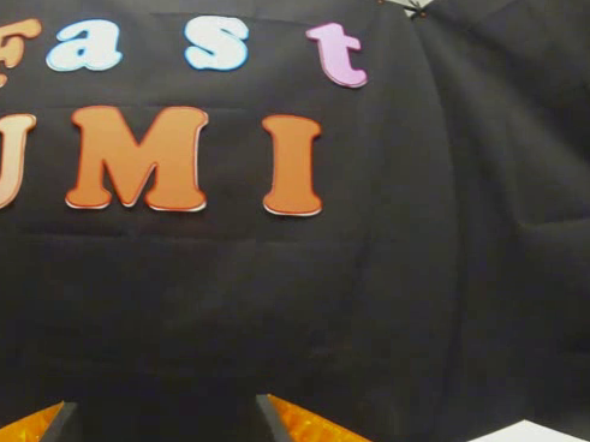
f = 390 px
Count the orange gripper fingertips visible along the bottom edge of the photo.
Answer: Two fingertips
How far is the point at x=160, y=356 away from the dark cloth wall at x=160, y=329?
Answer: 9.4 centimeters
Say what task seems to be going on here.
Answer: No clear task is visible; the gripper is just facing a dark backdrop with letters on it.
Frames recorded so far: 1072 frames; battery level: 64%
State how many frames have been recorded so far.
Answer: So far, 1072 frames have been recorded.
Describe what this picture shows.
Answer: A black cloth backdrop carries colourful cut-out letters in two rows, with two orange gripper tips at the bottom edge and a white corner of something at the lower right.
